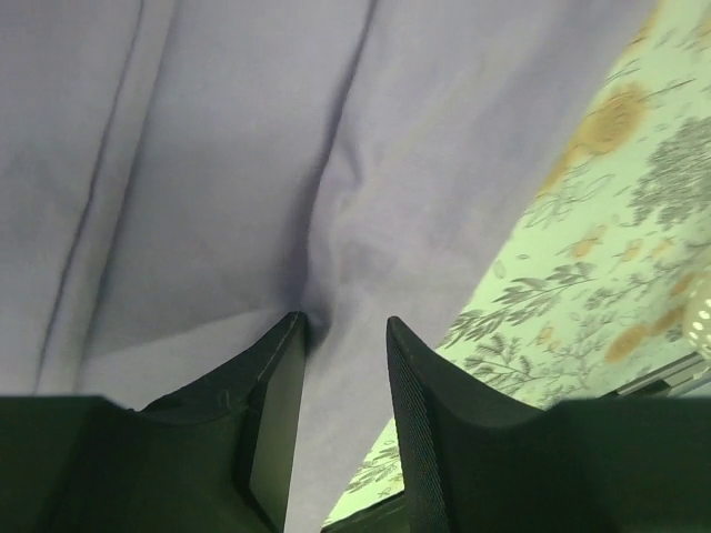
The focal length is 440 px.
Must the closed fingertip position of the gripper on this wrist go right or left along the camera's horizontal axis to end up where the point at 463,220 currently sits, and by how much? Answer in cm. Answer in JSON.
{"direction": "right", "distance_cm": 4.8}

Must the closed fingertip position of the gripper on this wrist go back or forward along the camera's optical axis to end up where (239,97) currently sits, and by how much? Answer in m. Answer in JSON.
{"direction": "back", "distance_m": 0.031}

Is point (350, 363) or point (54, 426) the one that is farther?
point (350, 363)

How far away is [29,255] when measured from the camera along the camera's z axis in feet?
0.387

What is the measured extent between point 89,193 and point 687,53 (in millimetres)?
231

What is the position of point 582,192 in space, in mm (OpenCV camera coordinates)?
(110, -36, 202)

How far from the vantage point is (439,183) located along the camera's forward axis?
0.161m

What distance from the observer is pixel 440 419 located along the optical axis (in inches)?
2.50

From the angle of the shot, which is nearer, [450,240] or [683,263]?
[450,240]

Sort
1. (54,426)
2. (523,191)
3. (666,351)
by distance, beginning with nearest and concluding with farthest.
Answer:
(54,426) → (523,191) → (666,351)

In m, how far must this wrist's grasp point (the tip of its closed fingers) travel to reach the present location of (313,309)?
0.025

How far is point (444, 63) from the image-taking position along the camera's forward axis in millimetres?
135

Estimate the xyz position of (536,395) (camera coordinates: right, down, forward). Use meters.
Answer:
(0.133, 0.088, 0.305)

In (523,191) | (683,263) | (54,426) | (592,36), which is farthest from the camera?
(683,263)

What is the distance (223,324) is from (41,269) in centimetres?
5.9

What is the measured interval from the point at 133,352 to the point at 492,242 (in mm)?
148

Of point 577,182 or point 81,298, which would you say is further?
point 577,182

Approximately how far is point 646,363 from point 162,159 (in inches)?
15.76

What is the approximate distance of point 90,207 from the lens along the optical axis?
0.118 metres

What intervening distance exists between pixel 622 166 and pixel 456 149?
10.3 centimetres

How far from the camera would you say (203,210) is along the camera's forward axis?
0.132 metres

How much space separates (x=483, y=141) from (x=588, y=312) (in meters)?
0.167

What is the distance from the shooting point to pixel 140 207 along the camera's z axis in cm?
12.3

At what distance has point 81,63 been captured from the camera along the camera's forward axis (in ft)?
0.327

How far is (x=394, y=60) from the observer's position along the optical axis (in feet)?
0.423

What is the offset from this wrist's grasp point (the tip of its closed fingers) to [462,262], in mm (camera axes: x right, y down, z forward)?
(51, -21, 38)

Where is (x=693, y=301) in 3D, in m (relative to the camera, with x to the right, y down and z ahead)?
(0.252, 0.022, 0.312)
